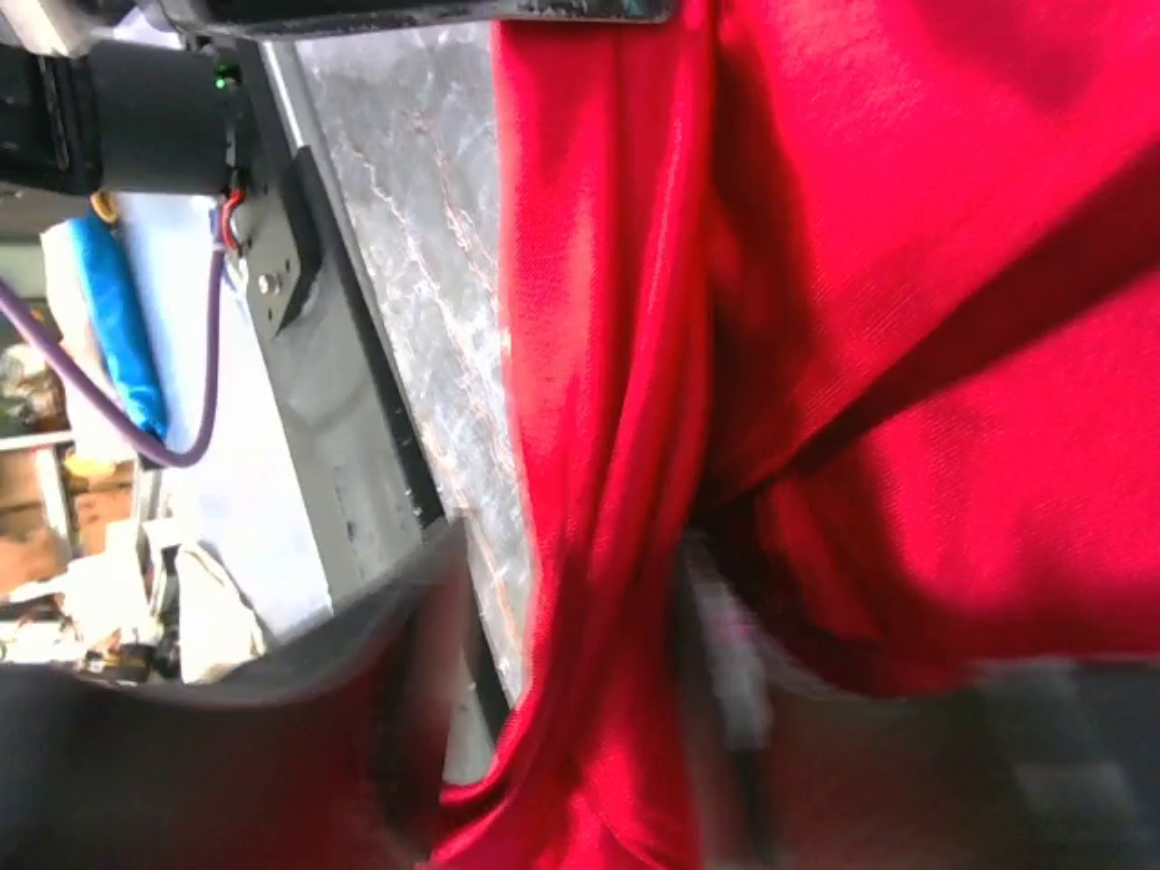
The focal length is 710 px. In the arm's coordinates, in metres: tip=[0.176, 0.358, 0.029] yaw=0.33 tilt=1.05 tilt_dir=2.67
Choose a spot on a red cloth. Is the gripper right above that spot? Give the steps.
Red cloth: pixel (831, 245)
Spot straight below the gripper: (635, 516)
Offset right in the image ≈ 0.049 m
Offset up in the image ≈ 0.056 m
Image right, in the arm's axes = (cos(yaw), sin(yaw)) = (cos(0.33), sin(0.33)) = (0.946, 0.324)
Image up, in the arm's axes = (-sin(yaw), cos(yaw)) = (-0.324, 0.946)
Move = offset right · image right + offset up · image up = 0.049 · (0.946, 0.324) + 0.056 · (-0.324, 0.946) = (0.028, 0.069) m
New position = tip + move = (0.176, 0.358) + (0.028, 0.069) = (0.204, 0.427) m
Distance to move = √(0.028² + 0.069²) = 0.074 m
Lined up (within 0.02 m)? 0.074 ≥ 0.02, so no
